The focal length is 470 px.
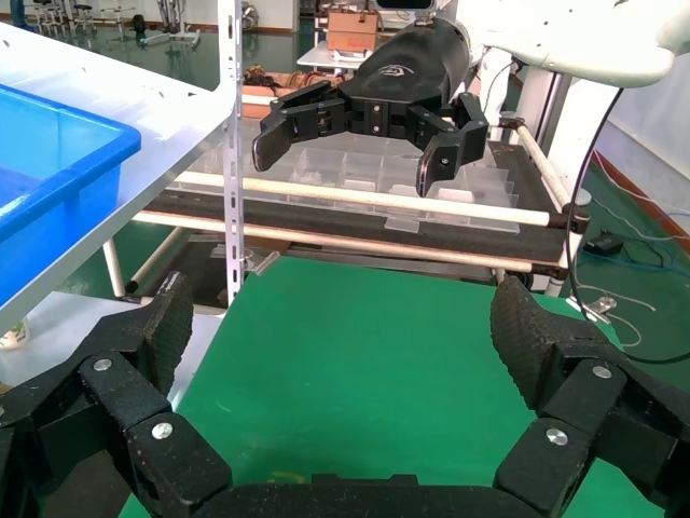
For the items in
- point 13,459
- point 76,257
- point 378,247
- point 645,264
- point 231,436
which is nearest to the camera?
point 13,459

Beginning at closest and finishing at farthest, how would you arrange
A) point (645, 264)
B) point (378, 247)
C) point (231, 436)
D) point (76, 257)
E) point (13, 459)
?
point (13, 459), point (76, 257), point (231, 436), point (378, 247), point (645, 264)

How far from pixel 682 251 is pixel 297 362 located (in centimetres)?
298.8

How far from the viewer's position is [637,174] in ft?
10.981

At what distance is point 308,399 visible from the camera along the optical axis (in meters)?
0.572

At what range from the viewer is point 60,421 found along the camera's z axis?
9.3 cm

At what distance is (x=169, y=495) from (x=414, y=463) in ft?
1.595

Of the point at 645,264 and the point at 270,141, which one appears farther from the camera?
the point at 645,264

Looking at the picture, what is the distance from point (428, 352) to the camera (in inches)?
26.03

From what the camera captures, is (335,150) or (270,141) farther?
(335,150)

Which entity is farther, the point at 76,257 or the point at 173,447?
the point at 76,257

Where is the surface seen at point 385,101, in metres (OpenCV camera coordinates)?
(0.028, -0.109, 0.329)

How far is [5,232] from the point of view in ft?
0.801

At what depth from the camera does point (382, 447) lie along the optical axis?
0.525 meters

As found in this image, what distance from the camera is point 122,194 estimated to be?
0.392m

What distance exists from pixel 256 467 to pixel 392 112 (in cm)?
38.1

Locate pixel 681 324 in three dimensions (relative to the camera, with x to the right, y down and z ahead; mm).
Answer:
(1559, 303, 2244)

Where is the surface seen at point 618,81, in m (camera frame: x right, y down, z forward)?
(0.305, -0.199, 0.542)

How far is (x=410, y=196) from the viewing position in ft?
3.492

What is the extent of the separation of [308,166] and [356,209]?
7.52 inches

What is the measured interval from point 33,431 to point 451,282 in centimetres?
76.2

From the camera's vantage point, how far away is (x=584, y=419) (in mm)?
92

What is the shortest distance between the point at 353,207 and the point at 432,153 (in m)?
0.781
